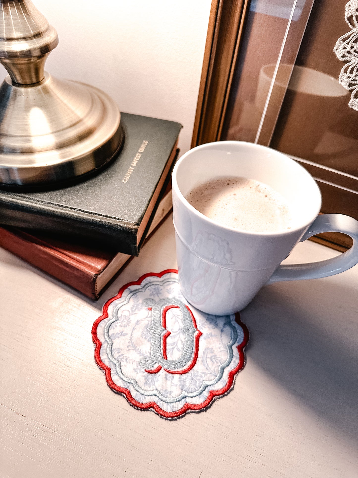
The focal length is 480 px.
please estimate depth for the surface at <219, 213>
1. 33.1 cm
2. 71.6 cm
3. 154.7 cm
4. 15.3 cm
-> 1
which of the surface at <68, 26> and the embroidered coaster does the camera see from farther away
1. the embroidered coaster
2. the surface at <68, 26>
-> 2
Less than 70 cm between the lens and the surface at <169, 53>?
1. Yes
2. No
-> 1
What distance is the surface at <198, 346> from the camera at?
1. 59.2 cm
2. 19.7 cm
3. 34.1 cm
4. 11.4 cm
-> 3
